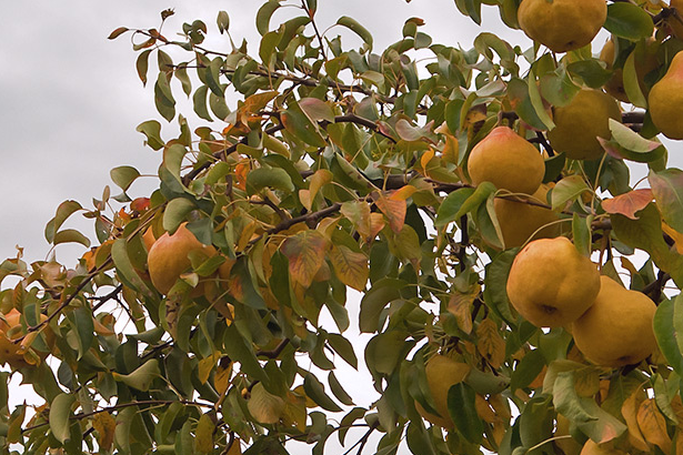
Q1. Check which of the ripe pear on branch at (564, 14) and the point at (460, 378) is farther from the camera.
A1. the point at (460, 378)

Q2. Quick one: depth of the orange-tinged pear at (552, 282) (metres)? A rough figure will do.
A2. 1.0 meters

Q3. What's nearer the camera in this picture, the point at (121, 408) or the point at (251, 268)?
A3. the point at (251, 268)

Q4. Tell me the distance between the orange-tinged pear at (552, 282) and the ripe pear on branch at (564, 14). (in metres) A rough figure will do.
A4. 0.2 meters

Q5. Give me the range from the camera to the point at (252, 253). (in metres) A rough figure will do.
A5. 1.2 meters

